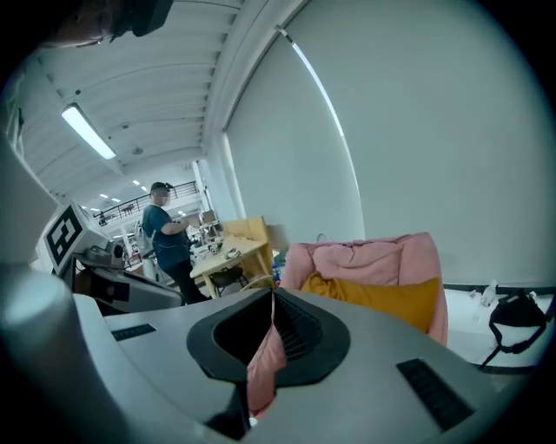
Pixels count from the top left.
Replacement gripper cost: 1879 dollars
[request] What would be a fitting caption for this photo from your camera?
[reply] Gripper view of a large workshop
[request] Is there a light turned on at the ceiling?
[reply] Yes, it is on.
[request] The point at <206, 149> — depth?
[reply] 2239 millimeters
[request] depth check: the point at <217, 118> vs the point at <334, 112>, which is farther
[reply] The point at <217, 118>
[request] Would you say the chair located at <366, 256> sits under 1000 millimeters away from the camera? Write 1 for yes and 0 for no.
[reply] 1
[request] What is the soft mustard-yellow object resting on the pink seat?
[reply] A cushion
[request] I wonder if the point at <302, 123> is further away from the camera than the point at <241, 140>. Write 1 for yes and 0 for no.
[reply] 0
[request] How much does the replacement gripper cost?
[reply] The replacement gripper costs 1879 dollars.
